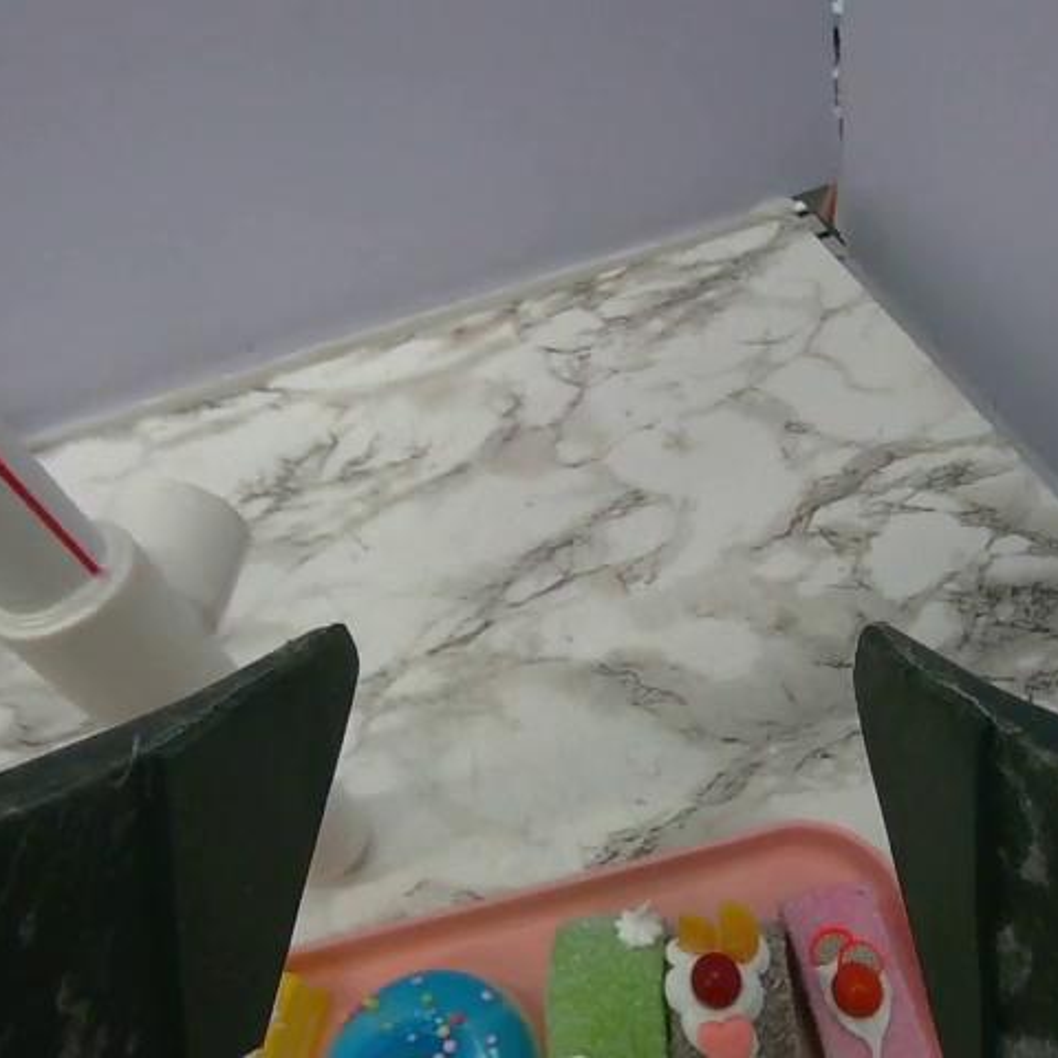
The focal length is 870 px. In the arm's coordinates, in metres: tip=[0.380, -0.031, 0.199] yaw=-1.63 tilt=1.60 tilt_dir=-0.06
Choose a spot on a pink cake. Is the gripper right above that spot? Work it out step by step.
Pink cake: at (862, 1008)
Where the gripper would land: (683, 923)
Offset right in the image ≈ 0.048 m
Offset up in the image ≈ -0.026 m
Image right, in the arm's axes = (cos(yaw), sin(yaw)) = (cos(-1.63), sin(-1.63)) = (-0.059, -0.998)
Image up, in the arm's axes = (-sin(yaw), cos(yaw)) = (0.998, -0.059)
Move = offset right × image right + offset up × image up = 0.048 × (-0.059, -0.998) + (-0.026) × (0.998, -0.059) = (-0.029, -0.046) m
New position = tip + move = (0.380, -0.031) + (-0.029, -0.046) = (0.351, -0.077) m
Length of the move = √((-0.029)² + (-0.046)²) = 0.054 m
Lined up (within 0.02 m)? 0.054 ≥ 0.02, so no
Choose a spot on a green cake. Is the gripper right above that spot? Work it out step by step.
Green cake: at (605, 981)
Where the gripper would land: (683, 923)
Offset right in the image ≈ -0.022 m
Offset up in the image ≈ -0.018 m
Image right, in the arm's axes = (cos(yaw), sin(yaw)) = (cos(-1.63), sin(-1.63)) = (-0.059, -0.998)
Image up, in the arm's axes = (-sin(yaw), cos(yaw)) = (0.998, -0.059)
Move = offset right × image right + offset up × image up = -0.022 × (-0.059, -0.998) + (-0.018) × (0.998, -0.059) = (-0.017, 0.023) m
New position = tip + move = (0.380, -0.031) + (-0.017, 0.023) = (0.363, -0.008) m
Length of the move = √((-0.017)² + 0.023²) = 0.029 m
Lined up (within 0.02 m)? 0.029 ≥ 0.02, so no
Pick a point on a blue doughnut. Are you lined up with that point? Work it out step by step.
Blue doughnut: at (437, 1012)
Where the gripper would land: (683, 923)
Offset right in the image ≈ -0.075 m
Offset up in the image ≈ -0.020 m
Image right, in the arm's axes = (cos(yaw), sin(yaw)) = (cos(-1.63), sin(-1.63)) = (-0.059, -0.998)
Image up, in the arm's axes = (-sin(yaw), cos(yaw)) = (0.998, -0.059)
Move = offset right × image right + offset up × image up = -0.075 × (-0.059, -0.998) + (-0.020) × (0.998, -0.059) = (-0.016, 0.076) m
New position = tip + move = (0.380, -0.031) + (-0.016, 0.076) = (0.364, 0.045) m
Length of the move = √((-0.016)² + 0.076²) = 0.078 m
Lined up (within 0.02 m)? 0.078 ≥ 0.02, so no
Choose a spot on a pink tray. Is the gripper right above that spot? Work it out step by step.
Pink tray: at (497, 937)
Where the gripper would land: (683, 923)
Offset right in the image ≈ -0.068 m
Offset up in the image ≈ 0.009 m
Image right, in the arm's axes = (cos(yaw), sin(yaw)) = (cos(-1.63), sin(-1.63)) = (-0.059, -0.998)
Image up, in the arm's axes = (-sin(yaw), cos(yaw)) = (0.998, -0.059)
Move = offset right × image right + offset up × image up = -0.068 × (-0.059, -0.998) + 0.009 × (0.998, -0.059) = (0.013, 0.067) m
New position = tip + move = (0.380, -0.031) + (0.013, 0.067) = (0.393, 0.036) m
Length of the move = √(0.013² + 0.067²) = 0.068 m
Lined up (within 0.02 m)? 0.068 ≥ 0.02, so no
